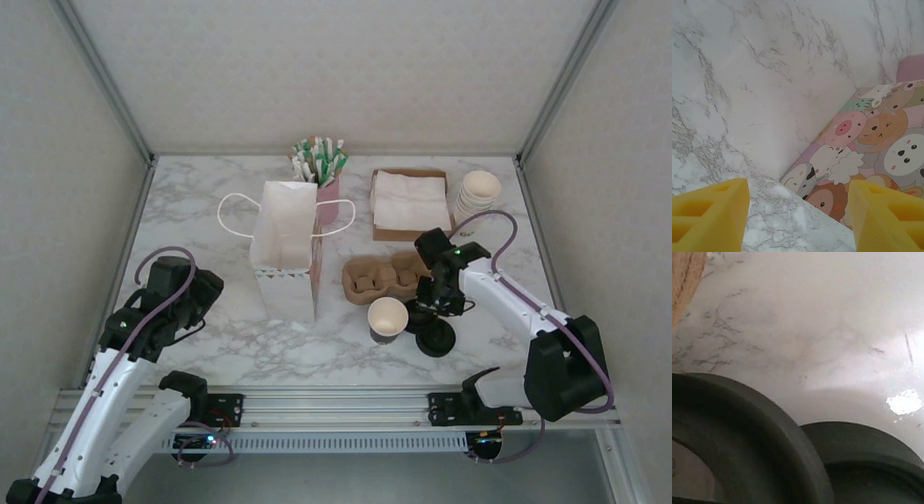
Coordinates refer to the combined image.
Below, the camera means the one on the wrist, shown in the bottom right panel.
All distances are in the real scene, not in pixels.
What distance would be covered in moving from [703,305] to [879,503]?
0.086 m

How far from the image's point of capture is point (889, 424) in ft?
0.511

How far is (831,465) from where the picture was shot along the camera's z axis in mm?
127

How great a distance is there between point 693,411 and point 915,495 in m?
0.078

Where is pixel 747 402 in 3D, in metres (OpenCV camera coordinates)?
(-0.013, 0.006, 0.100)

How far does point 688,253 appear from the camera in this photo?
0.071 meters

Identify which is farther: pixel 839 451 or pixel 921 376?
pixel 921 376

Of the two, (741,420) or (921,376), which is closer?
(741,420)

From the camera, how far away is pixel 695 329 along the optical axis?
0.139 meters

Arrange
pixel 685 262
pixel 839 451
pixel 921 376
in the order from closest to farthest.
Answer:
pixel 685 262
pixel 839 451
pixel 921 376

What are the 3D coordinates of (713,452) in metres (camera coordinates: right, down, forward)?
(-0.020, 0.018, 0.092)

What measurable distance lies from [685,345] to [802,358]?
0.042 meters

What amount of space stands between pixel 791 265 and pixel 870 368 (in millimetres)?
46

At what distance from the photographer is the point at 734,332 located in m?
0.141

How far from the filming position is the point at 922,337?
14.6cm

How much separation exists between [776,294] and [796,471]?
0.216ft

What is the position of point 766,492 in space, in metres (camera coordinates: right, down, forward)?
(-0.008, 0.027, 0.093)

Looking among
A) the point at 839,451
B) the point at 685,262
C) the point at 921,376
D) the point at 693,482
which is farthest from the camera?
the point at 921,376

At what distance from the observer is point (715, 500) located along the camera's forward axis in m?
0.099

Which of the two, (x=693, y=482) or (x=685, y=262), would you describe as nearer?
(x=685, y=262)

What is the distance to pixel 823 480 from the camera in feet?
0.327

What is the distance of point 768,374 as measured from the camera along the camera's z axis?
147 millimetres
